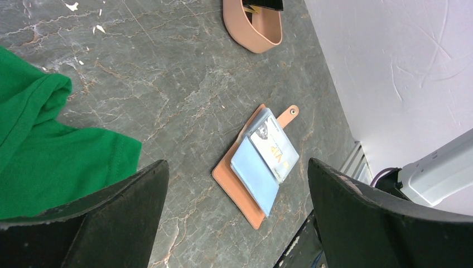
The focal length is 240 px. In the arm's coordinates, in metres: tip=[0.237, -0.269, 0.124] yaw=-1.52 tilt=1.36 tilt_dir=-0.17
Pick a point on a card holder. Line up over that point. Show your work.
Card holder: pixel (223, 175)
Spot straight below the gripper: (150, 187)
Error right in the image: about 0.088 m
Error up in the image: about 0.024 m
Image right, in the arm's axes = (cos(yaw), sin(yaw)) = (cos(-1.52), sin(-1.52)) = (0.051, -0.999)
Image up, in the arm's axes = (-sin(yaw), cos(yaw)) = (0.999, 0.051)
Move = error right * image right + error up * image up = 0.088 * (0.051, -0.999) + 0.024 * (0.999, 0.051) = (0.028, -0.087) m
Goal = tip + move = (0.237, -0.269) + (0.028, -0.087) = (0.265, -0.356) m
Distance to move = sqrt(0.028^2 + (-0.087)^2) = 0.091 m
Lined up to begin with (within 0.02 m)? 0.091 >= 0.02, so no
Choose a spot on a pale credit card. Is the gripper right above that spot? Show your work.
Pale credit card: pixel (271, 142)
Spot straight below the gripper: (150, 187)
Error right in the image: about 0.163 m
Error up in the image: about 0.080 m
Image right, in the arm's axes = (cos(yaw), sin(yaw)) = (cos(-1.52), sin(-1.52)) = (0.051, -0.999)
Image up, in the arm's axes = (-sin(yaw), cos(yaw)) = (0.999, 0.051)
Move = error right * image right + error up * image up = 0.163 * (0.051, -0.999) + 0.080 * (0.999, 0.051) = (0.088, -0.159) m
Goal = tip + move = (0.237, -0.269) + (0.088, -0.159) = (0.325, -0.428) m
Distance to move = sqrt(0.088^2 + (-0.159)^2) = 0.182 m
Lined up (within 0.02 m)? 0.182 >= 0.02, so no
